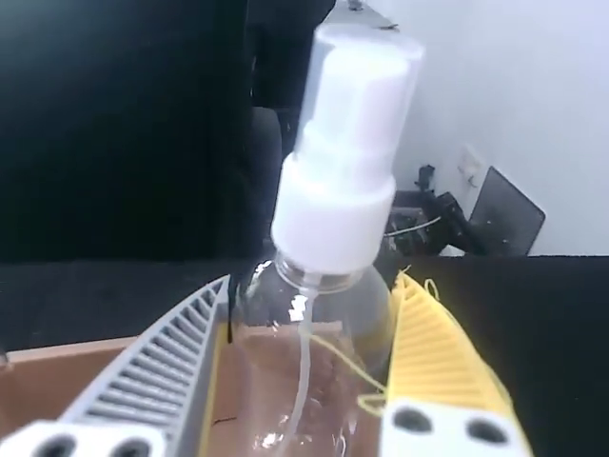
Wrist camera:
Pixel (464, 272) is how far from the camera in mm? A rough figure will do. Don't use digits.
three hundred fourteen millimetres
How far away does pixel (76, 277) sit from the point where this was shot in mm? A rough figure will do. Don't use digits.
two hundred eighty-one millimetres
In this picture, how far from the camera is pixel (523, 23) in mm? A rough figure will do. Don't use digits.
one thousand one hundred thirty-one millimetres
